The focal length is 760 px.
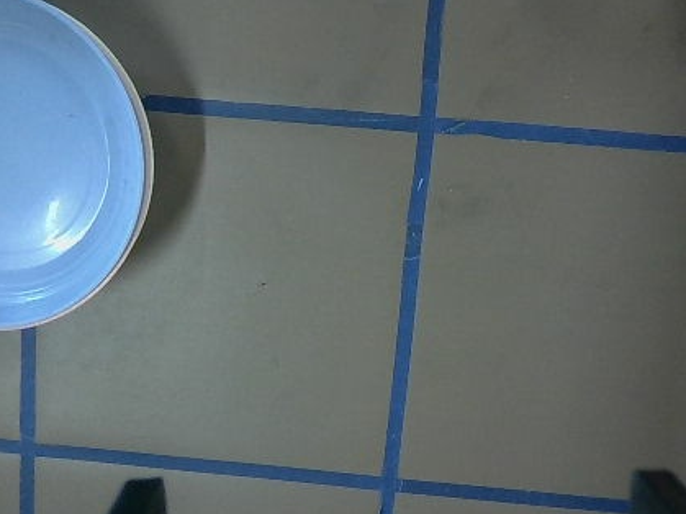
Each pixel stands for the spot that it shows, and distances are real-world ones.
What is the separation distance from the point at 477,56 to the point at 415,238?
117mm

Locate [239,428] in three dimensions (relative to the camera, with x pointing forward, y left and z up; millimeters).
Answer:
(513, 69, -114)

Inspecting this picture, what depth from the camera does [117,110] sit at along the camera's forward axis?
1.478ft

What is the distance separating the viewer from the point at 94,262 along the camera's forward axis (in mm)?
466

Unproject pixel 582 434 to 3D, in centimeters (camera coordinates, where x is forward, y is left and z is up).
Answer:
(50.1, -15.5, -11.5)

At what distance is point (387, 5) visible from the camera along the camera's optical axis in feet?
1.477

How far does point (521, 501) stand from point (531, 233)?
18.1 cm

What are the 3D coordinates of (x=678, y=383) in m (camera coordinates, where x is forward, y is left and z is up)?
(0.490, -0.213, -0.080)

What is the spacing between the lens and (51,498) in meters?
0.530

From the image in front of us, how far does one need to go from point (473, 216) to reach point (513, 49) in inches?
4.08

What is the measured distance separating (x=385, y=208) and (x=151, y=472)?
0.787 ft

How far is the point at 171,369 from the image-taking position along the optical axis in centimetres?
50.6

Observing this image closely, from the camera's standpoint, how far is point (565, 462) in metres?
0.506

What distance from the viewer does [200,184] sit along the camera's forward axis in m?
0.478

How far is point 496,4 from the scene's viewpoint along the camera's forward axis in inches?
17.61

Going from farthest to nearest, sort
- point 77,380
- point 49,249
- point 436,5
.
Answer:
point 77,380 > point 49,249 > point 436,5

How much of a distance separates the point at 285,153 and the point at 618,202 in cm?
20.7

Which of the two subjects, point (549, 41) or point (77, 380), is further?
point (77, 380)

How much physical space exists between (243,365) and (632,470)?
0.862 ft

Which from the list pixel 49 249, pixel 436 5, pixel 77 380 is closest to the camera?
pixel 436 5

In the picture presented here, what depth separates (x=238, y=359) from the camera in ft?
1.647

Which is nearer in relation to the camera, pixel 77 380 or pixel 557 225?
pixel 557 225

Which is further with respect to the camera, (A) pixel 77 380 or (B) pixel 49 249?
(A) pixel 77 380
